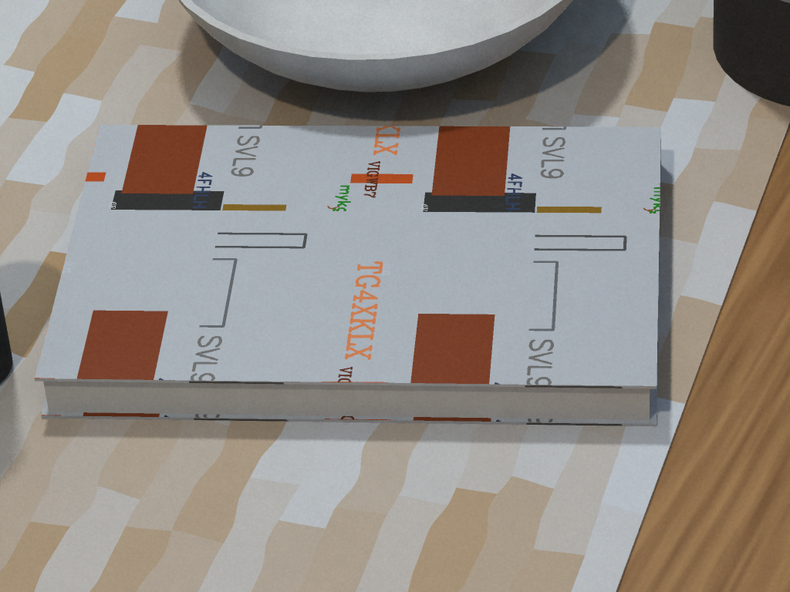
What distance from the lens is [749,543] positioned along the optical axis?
80.1cm

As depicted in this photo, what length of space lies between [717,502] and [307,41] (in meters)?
0.251

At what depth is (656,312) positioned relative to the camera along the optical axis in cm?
85.1

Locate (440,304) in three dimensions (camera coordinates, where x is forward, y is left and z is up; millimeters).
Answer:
(859, -13, -3)

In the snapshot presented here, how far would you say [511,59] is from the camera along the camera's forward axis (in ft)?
3.205

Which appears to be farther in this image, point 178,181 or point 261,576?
point 178,181

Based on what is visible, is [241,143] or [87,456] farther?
[241,143]

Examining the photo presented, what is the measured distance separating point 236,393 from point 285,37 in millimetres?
183

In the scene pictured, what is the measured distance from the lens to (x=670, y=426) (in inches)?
32.95

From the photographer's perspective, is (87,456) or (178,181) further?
(178,181)

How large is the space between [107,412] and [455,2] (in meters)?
0.222

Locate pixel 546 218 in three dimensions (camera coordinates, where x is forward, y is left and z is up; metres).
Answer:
(0.887, -0.046, 0.023)

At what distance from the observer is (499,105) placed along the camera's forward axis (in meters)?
0.958

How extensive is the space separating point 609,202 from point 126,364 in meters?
0.156

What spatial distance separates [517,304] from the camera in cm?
85.7

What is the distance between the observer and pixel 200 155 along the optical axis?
0.921 m

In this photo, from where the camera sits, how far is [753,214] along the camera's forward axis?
2.978 feet

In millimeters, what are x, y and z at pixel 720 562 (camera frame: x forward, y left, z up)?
(796, -88, -72)

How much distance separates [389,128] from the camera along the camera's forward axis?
0.926 metres

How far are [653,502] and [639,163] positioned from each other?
0.437 ft

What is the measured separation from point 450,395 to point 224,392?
0.213 feet
